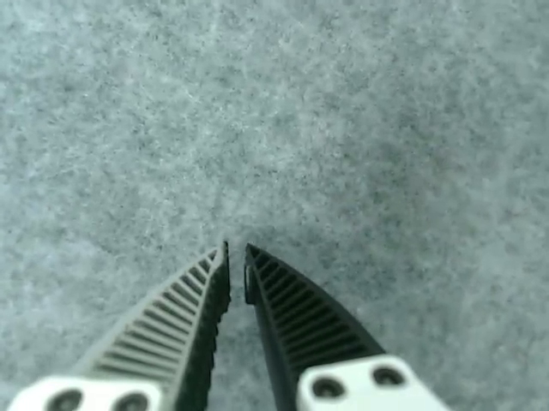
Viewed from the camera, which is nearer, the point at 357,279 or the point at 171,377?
the point at 171,377

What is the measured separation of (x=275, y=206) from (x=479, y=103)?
9.2 centimetres

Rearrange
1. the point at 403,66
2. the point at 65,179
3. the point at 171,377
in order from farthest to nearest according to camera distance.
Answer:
1. the point at 403,66
2. the point at 65,179
3. the point at 171,377

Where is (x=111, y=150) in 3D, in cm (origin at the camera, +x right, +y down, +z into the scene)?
(-5.5, -1.9, 13.3)

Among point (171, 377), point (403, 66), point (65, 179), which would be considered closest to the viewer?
point (171, 377)

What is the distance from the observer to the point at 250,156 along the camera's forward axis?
14.0cm

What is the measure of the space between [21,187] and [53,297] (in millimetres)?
38

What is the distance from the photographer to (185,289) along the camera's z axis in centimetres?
10.4

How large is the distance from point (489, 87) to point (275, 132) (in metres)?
0.089

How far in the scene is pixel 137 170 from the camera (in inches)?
5.26

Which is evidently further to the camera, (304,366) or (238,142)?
(238,142)

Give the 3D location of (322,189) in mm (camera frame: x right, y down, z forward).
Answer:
(18, -6, 143)

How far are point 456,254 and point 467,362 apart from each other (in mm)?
42

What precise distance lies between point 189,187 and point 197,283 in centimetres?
4.1

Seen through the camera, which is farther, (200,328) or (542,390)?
(542,390)

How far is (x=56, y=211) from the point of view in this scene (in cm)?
12.9

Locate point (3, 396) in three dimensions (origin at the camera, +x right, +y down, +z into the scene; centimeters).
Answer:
(-8.8, 6.2, 12.5)

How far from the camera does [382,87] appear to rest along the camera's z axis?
5.85 inches

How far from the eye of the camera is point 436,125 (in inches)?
5.96

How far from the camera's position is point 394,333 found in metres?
0.145

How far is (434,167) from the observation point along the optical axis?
15.0 cm

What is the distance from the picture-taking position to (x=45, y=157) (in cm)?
13.0

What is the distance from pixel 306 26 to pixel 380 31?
0.029 m
